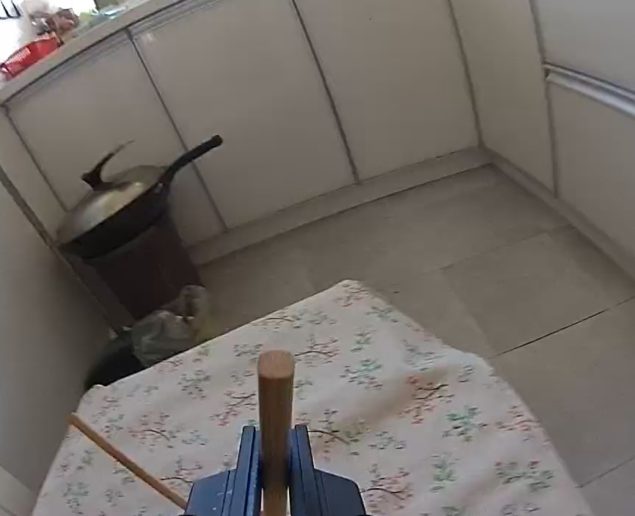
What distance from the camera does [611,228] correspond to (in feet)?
2.573

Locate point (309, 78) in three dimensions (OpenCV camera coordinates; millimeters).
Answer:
(-14, -471, 1119)

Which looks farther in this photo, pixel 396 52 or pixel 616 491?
pixel 396 52

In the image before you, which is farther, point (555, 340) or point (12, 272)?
point (12, 272)

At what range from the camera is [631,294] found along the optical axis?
0.768 metres

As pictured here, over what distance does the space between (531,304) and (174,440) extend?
2.354ft

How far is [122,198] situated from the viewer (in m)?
0.914

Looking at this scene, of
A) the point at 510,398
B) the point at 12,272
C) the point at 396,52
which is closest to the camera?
the point at 510,398

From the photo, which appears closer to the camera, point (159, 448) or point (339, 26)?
point (159, 448)

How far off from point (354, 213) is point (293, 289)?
345 millimetres

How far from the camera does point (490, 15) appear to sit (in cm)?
89.6

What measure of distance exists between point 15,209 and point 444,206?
1121 millimetres

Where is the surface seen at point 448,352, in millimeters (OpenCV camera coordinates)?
(150, 103, 490)

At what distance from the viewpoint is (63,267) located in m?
1.048

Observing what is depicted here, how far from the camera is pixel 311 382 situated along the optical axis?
489mm

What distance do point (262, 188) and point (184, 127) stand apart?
0.278m

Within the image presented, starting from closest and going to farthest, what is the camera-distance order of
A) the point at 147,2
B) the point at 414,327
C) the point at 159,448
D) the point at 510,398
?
the point at 510,398, the point at 159,448, the point at 414,327, the point at 147,2

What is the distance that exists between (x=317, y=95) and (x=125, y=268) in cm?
65.7

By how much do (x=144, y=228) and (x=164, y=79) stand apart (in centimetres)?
40.1

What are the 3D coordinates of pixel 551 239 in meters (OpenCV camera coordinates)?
(0.560, -0.063, 0.980)

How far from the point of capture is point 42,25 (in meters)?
1.312

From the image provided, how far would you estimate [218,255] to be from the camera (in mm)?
1347

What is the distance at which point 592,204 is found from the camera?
2.702ft
